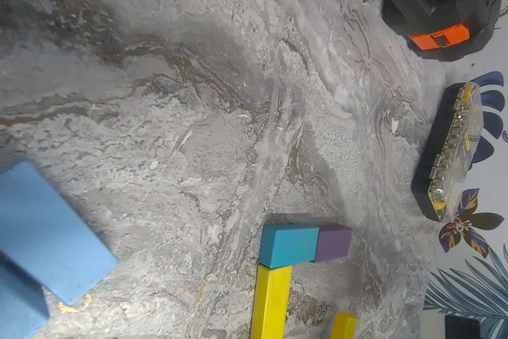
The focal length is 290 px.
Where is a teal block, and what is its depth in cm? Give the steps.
Pixel: (291, 240)
Endpoints: (289, 224), (289, 265)
Size in pixels = 265 - 224 = 41 px
True size: about 3.3 cm
Depth = focal length * true size / size in pixels = 290 * 3.3 / 41 = 23.3 cm
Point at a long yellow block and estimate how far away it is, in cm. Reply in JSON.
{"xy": [274, 280], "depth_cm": 23.0}
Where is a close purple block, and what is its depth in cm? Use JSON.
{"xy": [333, 235], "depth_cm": 27.8}
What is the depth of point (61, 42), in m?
0.126
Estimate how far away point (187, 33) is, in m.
0.164
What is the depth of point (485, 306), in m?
0.569
